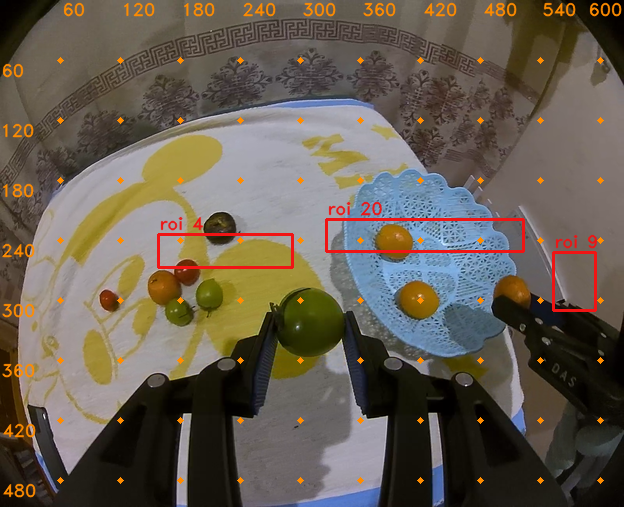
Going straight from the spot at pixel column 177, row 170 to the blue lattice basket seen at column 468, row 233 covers 43.5 cm.
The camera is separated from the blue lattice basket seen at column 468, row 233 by 26.1 cm.
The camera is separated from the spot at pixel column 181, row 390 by 6.7 cm.
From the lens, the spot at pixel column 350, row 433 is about 18.4 cm away.
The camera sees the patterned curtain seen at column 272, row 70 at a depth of 37.9 cm.
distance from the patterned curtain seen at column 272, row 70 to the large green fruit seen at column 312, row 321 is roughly 50.3 cm
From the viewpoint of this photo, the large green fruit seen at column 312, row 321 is 10.2 cm away.
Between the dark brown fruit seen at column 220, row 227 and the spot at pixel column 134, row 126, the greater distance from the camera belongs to the spot at pixel column 134, row 126.
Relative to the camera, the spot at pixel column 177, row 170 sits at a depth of 32.2 cm.
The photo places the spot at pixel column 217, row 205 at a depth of 29.3 cm.
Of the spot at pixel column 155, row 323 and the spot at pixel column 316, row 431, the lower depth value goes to the spot at pixel column 316, row 431.
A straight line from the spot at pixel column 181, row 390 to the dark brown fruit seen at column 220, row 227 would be 21.4 cm long.
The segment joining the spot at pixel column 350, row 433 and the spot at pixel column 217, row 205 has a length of 30.9 cm.
